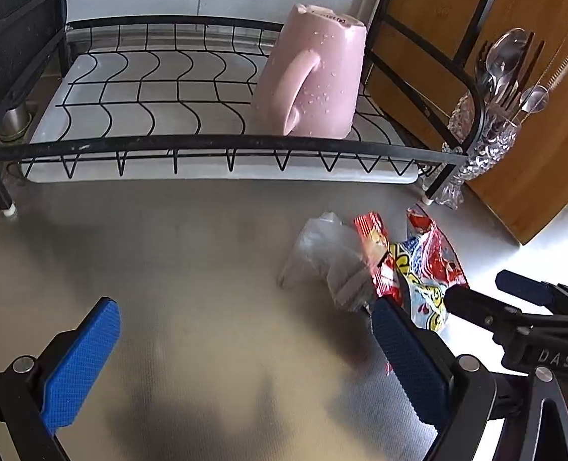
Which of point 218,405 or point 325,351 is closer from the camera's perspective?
point 218,405

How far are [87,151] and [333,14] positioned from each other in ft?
0.677

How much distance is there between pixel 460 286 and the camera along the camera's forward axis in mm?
163

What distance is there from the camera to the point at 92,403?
13.1 centimetres

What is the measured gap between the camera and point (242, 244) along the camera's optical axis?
0.725ft

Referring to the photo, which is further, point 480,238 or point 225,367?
point 480,238

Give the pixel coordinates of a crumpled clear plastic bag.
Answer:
(323,258)

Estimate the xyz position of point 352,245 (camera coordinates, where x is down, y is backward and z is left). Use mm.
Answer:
(8, -175, -39)

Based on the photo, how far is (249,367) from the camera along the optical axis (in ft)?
0.567

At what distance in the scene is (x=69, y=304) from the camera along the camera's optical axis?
0.521 feet

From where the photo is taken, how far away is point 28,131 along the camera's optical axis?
230mm

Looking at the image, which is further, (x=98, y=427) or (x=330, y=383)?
(x=330, y=383)

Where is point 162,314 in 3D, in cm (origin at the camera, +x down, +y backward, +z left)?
(5.3, -17.6, 7.4)

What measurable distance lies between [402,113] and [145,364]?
40.5 centimetres

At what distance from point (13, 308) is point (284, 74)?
244mm

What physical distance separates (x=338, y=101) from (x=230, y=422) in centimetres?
23.3

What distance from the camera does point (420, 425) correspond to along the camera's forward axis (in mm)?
173

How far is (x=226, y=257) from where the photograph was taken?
8.33 inches
